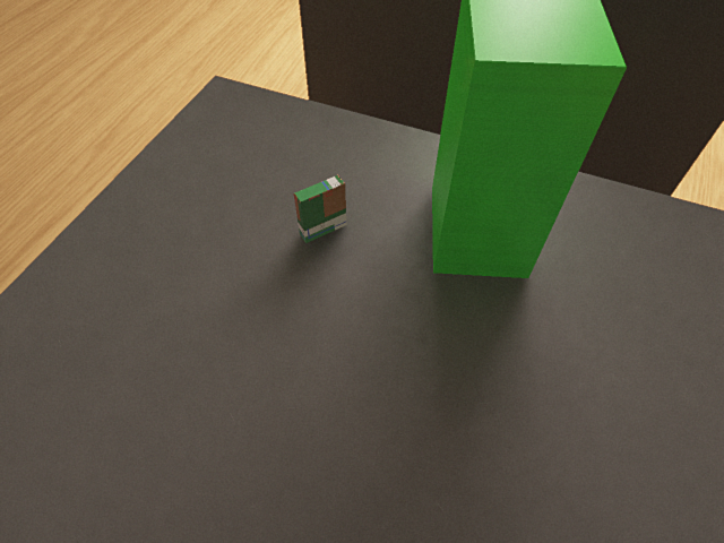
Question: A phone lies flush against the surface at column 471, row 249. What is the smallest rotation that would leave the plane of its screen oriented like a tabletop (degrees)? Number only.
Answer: 90

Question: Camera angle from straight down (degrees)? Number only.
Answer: 35

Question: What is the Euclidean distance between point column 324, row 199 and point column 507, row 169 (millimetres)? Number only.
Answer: 200

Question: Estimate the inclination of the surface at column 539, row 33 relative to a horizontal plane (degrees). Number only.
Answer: 0

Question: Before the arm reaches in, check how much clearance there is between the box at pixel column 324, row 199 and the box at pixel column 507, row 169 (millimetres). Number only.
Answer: 100

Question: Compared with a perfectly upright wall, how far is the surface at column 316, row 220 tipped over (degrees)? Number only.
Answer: 0

